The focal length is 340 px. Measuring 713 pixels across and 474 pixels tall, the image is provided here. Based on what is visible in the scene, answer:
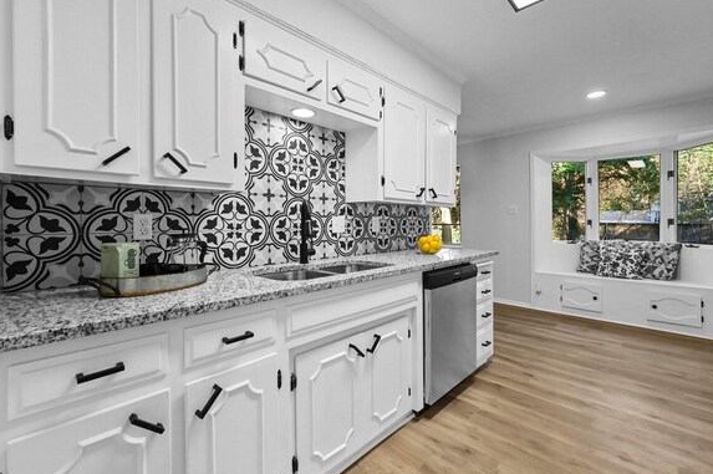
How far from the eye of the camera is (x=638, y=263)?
3.87 meters

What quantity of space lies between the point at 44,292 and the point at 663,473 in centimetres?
267

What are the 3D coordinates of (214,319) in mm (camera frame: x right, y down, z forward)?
(-448, 259, 1106)

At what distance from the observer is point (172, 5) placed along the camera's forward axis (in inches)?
50.7

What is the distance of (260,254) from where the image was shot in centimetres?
192

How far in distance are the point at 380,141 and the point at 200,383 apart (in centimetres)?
172

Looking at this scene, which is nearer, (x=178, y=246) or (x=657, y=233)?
(x=178, y=246)

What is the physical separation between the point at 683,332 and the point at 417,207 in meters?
3.09

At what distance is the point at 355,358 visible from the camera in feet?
5.30

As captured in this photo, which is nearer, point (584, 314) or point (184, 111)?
point (184, 111)

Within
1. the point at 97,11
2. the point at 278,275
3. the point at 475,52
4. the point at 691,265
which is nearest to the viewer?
the point at 97,11

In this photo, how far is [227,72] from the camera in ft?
4.78

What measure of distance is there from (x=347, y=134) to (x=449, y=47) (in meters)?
0.98

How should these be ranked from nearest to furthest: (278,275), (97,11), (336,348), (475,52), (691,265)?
(97,11) < (336,348) < (278,275) < (475,52) < (691,265)

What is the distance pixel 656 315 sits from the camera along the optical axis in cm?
363

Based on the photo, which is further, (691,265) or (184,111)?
(691,265)

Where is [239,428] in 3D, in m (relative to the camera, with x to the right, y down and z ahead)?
(-0.39, 0.64, 1.18)

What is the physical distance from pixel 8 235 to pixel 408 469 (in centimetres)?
187

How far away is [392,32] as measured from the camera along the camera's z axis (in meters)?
2.21

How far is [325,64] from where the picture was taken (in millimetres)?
1856

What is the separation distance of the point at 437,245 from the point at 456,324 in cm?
66

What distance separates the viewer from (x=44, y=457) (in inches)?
32.4

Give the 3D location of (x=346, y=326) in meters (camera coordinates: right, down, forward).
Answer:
(-0.04, 0.40, 1.56)
